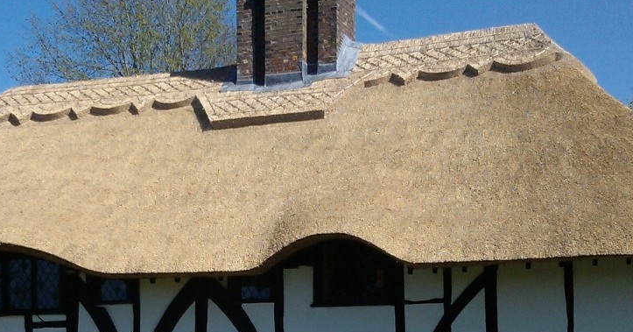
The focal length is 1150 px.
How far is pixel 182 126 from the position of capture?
1909 centimetres

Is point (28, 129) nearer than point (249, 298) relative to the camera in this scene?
No

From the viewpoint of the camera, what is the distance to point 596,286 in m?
15.0

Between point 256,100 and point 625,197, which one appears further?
point 256,100

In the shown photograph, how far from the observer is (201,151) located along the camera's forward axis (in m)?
18.2

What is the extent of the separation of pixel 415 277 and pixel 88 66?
21.0 metres

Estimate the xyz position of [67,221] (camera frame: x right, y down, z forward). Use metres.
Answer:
(-3.66, 0.81, 16.71)

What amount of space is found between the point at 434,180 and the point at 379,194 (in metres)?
0.81

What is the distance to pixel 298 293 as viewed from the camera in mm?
16098

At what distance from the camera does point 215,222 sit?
53.2ft

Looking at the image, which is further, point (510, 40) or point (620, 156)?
point (510, 40)

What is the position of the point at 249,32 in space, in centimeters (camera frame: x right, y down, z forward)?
(-120, -234, 2043)

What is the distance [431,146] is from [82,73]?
1981 centimetres

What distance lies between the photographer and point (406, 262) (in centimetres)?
1446

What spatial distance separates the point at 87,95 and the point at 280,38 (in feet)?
12.5

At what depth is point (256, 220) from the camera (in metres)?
16.0

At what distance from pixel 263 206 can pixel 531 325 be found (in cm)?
405

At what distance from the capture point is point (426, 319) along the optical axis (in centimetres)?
1557

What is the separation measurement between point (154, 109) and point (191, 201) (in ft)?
11.5

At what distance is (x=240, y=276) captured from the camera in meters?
16.1

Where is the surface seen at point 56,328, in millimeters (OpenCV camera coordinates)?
(-3953, 2455, 17169)
